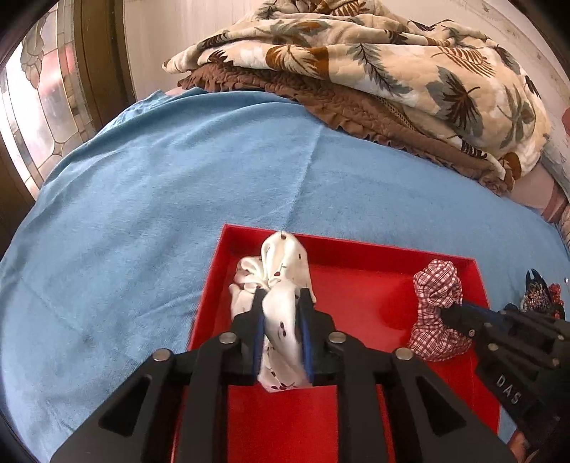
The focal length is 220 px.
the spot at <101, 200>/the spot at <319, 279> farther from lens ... the spot at <101, 200>
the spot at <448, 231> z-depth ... 22.4 centimeters
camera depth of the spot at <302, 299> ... 10.5 centimeters
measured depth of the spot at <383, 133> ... 33.9 centimeters
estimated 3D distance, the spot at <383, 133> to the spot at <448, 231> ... 22.0 centimeters
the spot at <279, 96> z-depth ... 34.3 centimeters
